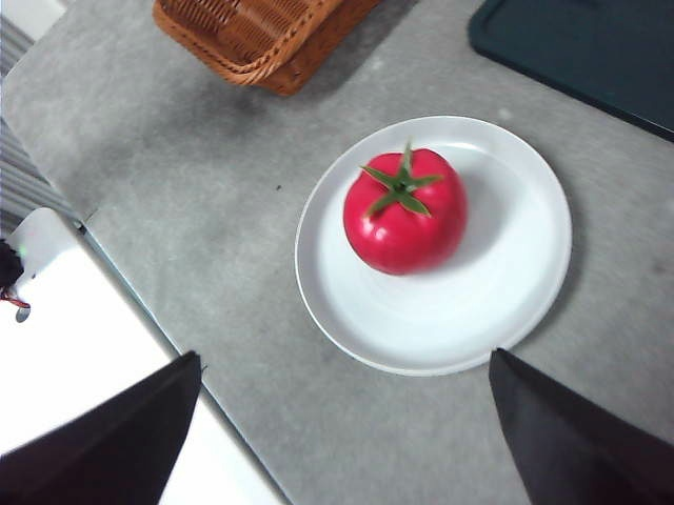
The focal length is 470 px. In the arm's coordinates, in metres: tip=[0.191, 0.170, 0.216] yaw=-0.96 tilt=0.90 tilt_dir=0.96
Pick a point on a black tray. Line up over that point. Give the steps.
Black tray: at (605, 52)
Where the gripper would land: (471, 435)
Gap right in the picture ≈ 0.122 m
Gap up in the picture ≈ 0.247 m
Picture right, in the arm's axes = (cos(yaw), sin(yaw)) = (cos(-0.96), sin(-0.96)) = (0.574, -0.819)
Picture up, in the arm's axes = (-sin(yaw), cos(yaw)) = (0.819, 0.574)
Move = gap right * picture right + gap up * picture up = 0.122 * (0.574, -0.819) + 0.247 * (0.819, 0.574) = (0.272, 0.042) m
Goal = tip + move = (0.191, 0.170) + (0.272, 0.042) = (0.463, 0.212) m
Distance to move = sqrt(0.272^2 + 0.042^2) = 0.275 m
Already lined up (within 0.02 m)? 0.275 >= 0.02, so no
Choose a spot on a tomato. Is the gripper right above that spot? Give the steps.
Tomato: at (405, 204)
Where the gripper would land: (471, 435)
Gap right in the picture ≈ -0.012 m
Gap up in the picture ≈ 0.119 m
Picture right, in the arm's axes = (cos(yaw), sin(yaw)) = (cos(-0.96), sin(-0.96)) = (0.574, -0.819)
Picture up, in the arm's axes = (-sin(yaw), cos(yaw)) = (0.819, 0.574)
Move = gap right * picture right + gap up * picture up = -0.012 * (0.574, -0.819) + 0.119 * (0.819, 0.574) = (0.091, 0.078) m
Goal = tip + move = (0.191, 0.170) + (0.091, 0.078) = (0.282, 0.248) m
Distance to move = sqrt(0.091^2 + 0.078^2) = 0.120 m
Lined up (within 0.02 m)? 0.120 >= 0.02, so no
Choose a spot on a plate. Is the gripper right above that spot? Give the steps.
Plate: at (436, 321)
Where the gripper would land: (471, 435)
Gap right in the picture ≈ -0.014 m
Gap up in the picture ≈ 0.069 m
Picture right, in the arm's axes = (cos(yaw), sin(yaw)) = (cos(-0.96), sin(-0.96)) = (0.574, -0.819)
Picture up, in the arm's axes = (-sin(yaw), cos(yaw)) = (0.819, 0.574)
Move = gap right * picture right + gap up * picture up = -0.014 * (0.574, -0.819) + 0.069 * (0.819, 0.574) = (0.048, 0.051) m
Goal = tip + move = (0.191, 0.170) + (0.048, 0.051) = (0.239, 0.221) m
Distance to move = sqrt(0.048^2 + 0.051^2) = 0.070 m
Lined up (within 0.02 m)? 0.070 >= 0.02, so no
